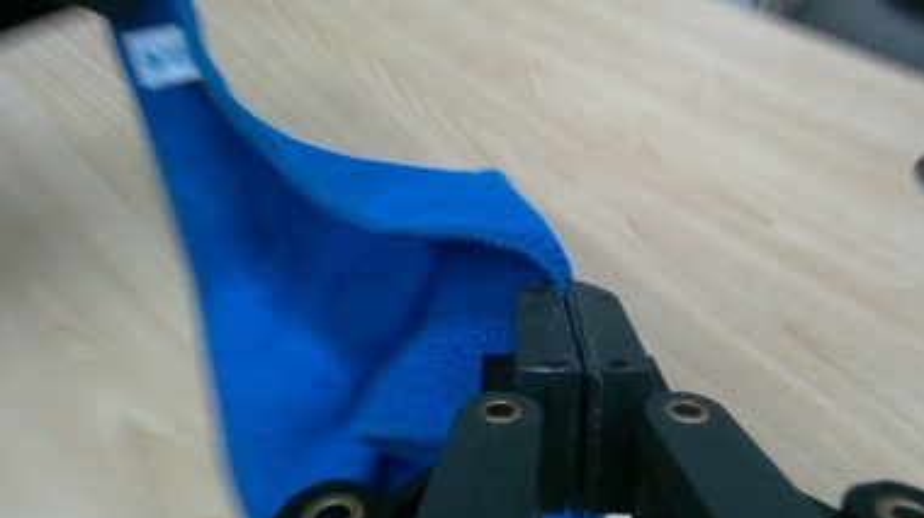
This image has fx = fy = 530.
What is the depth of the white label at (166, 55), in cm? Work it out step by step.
Physical span ~ 2.2 cm
Edge pixels: (130, 63), (187, 51)
Span in the image = sqrt((187 - 130)**2 + (63 - 51)**2) = 58 px
Distance = focal length * physical span / span in the image = 530 * 2.2 / 58 = 20.1 cm
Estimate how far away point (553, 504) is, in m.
0.080
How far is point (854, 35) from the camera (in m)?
1.422
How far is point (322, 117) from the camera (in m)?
0.329
